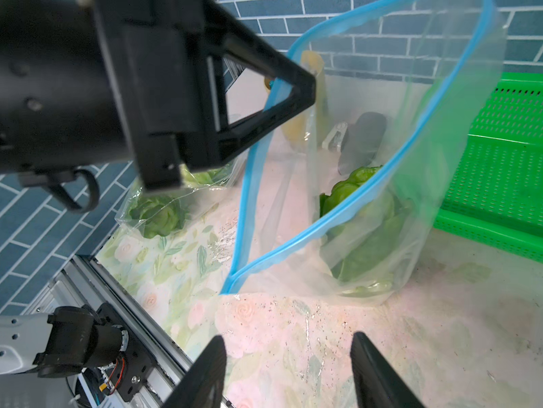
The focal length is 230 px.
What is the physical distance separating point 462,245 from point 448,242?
0.019 m

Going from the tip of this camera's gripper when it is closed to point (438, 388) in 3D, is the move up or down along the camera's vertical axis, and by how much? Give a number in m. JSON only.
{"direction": "down", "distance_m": 0.166}

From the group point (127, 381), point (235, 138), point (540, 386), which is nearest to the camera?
point (235, 138)

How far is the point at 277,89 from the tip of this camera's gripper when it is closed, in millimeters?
123

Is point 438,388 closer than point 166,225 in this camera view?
Yes

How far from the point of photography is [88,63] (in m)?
0.080

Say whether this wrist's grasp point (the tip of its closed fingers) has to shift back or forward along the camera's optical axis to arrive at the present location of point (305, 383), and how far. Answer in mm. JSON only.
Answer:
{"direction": "forward", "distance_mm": 233}

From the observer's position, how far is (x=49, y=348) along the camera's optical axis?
33.5cm

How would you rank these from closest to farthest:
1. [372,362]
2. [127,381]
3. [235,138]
[372,362]
[235,138]
[127,381]

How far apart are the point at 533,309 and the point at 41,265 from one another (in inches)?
37.28

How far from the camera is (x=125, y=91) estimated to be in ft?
0.245

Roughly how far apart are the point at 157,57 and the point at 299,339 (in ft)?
1.251

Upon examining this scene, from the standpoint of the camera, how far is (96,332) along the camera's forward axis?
0.402 metres

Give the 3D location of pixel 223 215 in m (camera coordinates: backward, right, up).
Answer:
(-0.531, -0.109, -0.026)

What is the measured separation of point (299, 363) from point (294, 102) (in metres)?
0.350

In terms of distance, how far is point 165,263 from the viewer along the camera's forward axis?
20.46 inches

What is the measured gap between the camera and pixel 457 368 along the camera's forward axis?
278 mm

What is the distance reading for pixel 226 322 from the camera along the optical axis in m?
0.409

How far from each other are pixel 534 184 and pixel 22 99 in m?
0.569

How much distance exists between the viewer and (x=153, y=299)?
1.591 ft

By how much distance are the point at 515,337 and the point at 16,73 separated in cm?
48.1

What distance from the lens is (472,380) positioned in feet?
0.877

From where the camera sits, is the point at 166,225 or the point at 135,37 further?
the point at 166,225

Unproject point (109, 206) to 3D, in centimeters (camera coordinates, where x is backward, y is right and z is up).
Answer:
(-65.1, -44.2, -0.9)

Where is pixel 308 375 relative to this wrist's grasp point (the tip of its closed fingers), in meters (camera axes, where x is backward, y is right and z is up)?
(-0.237, 0.050, -0.184)

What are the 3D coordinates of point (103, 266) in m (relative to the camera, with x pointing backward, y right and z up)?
(-0.585, -0.415, -0.144)

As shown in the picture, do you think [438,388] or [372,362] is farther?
[438,388]
